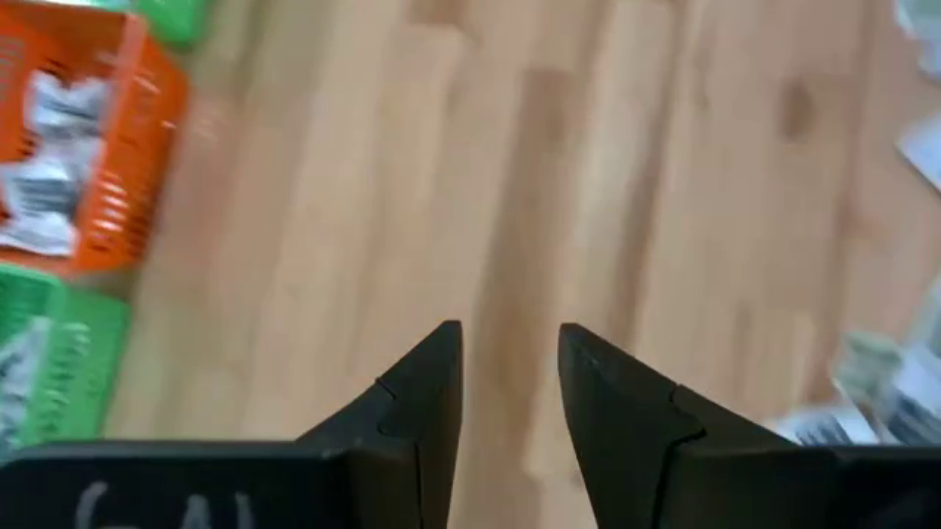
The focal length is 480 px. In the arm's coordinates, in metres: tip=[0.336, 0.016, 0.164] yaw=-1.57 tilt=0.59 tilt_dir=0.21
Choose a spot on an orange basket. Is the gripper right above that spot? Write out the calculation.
Orange basket: pixel (77, 43)
Spot straight below the gripper: (531, 367)
Error right in the picture ≈ -0.278 m
Error up in the picture ≈ 0.199 m
Picture right, in the arm's axes = (cos(yaw), sin(yaw)) = (cos(-1.57), sin(-1.57)) = (0.001, -1.000)
Picture up, in the arm's axes = (-sin(yaw), cos(yaw)) = (1.000, 0.001)
Move = error right * picture right + error up * picture up = -0.278 * (0.001, -1.000) + 0.199 * (1.000, 0.001) = (0.199, 0.278) m
Target = tip + move = (0.336, 0.016) + (0.199, 0.278) = (0.535, 0.294) m
Length of the move = sqrt(0.199^2 + 0.278^2) = 0.342 m
Lined up (within 0.02 m)? 0.342 >= 0.02, so no
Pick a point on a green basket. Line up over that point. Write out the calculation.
Green basket: pixel (66, 409)
Spot straight below the gripper: (531, 367)
Error right in the picture ≈ -0.258 m
Error up in the picture ≈ -0.024 m
Picture right, in the arm's axes = (cos(yaw), sin(yaw)) = (cos(-1.57), sin(-1.57)) = (0.001, -1.000)
Picture up, in the arm's axes = (-sin(yaw), cos(yaw)) = (1.000, 0.001)
Move = error right * picture right + error up * picture up = -0.258 * (0.001, -1.000) + (-0.024) * (1.000, 0.001) = (-0.024, 0.258) m
Target = tip + move = (0.336, 0.016) + (-0.024, 0.258) = (0.312, 0.274) m
Length of the move = sqrt((-0.024)^2 + 0.258^2) = 0.259 m
Lined up already (within 0.02 m)? 0.259 >= 0.02, so no
